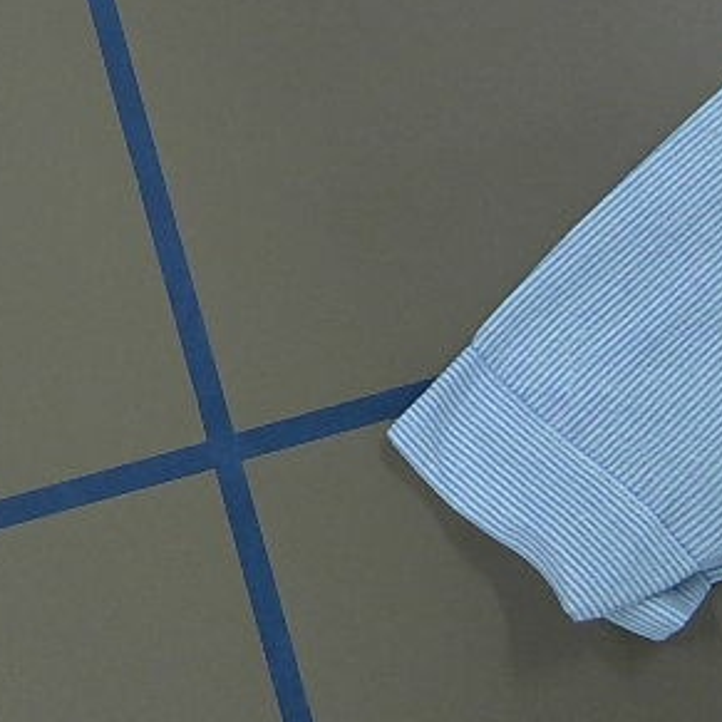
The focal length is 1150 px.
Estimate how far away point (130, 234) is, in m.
0.423
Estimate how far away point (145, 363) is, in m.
0.415
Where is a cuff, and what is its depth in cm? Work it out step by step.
Location: (492, 457)
Edges: (426, 393), (647, 596)
Apparent size = sqrt((647 - 426)^2 + (596 - 393)^2) = 300 px
Real size ≈ 9.6 cm
Depth = focal length * real size / apparent size = 1150 * 9.6 / 300 = 36.8 cm
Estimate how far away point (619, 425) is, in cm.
39.6
